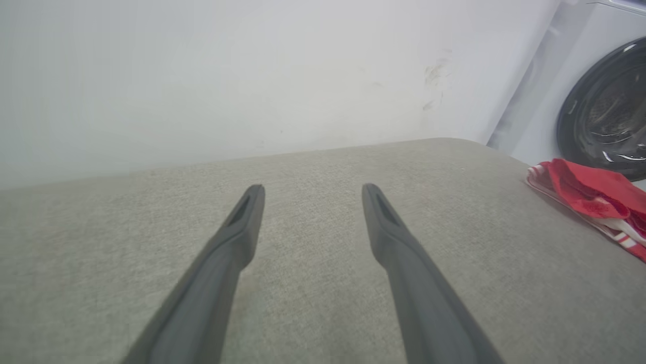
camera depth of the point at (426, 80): 641mm
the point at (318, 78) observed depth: 483mm
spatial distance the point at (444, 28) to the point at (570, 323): 628mm
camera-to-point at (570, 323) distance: 162mm
